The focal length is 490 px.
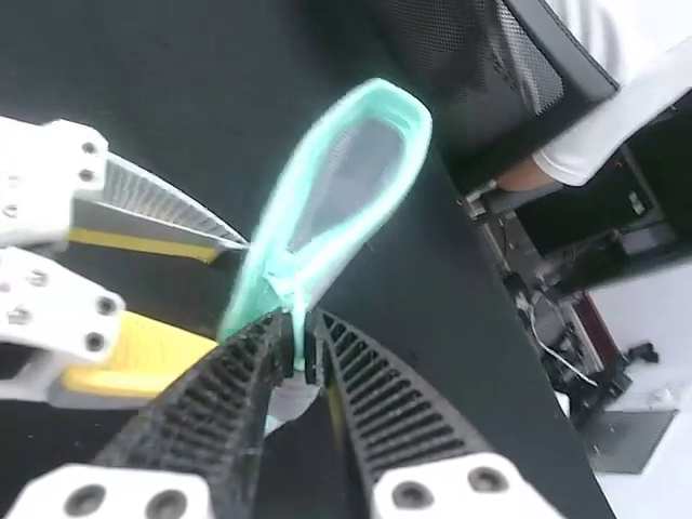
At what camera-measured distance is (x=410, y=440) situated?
8.5cm

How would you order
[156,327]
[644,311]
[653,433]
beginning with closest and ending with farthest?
[156,327] < [653,433] < [644,311]

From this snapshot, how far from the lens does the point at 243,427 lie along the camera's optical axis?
0.286 ft

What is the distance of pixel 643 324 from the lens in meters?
1.822

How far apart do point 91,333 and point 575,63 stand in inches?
20.06

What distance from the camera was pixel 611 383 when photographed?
64.97 inches

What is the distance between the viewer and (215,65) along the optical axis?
0.438 meters

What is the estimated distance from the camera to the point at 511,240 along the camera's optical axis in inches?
73.10

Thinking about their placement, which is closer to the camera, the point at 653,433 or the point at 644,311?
the point at 653,433

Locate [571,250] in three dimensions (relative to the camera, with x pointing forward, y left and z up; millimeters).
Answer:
(1871, -879, 9)

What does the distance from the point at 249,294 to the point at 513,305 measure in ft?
1.377

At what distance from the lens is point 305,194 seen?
162 millimetres

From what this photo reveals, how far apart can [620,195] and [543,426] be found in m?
1.465

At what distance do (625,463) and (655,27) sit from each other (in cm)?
119.1

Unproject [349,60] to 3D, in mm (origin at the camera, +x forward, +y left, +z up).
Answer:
(536, -11, 210)

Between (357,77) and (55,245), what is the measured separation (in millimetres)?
446

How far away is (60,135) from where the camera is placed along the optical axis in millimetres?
148

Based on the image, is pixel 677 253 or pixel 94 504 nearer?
pixel 94 504

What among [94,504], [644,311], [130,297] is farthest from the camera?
[644,311]

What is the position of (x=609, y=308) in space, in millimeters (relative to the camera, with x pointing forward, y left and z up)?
(1912, -1045, -217)

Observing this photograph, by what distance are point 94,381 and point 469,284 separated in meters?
0.416

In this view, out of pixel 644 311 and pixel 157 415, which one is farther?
pixel 644 311

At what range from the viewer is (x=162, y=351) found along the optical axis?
14.1 cm
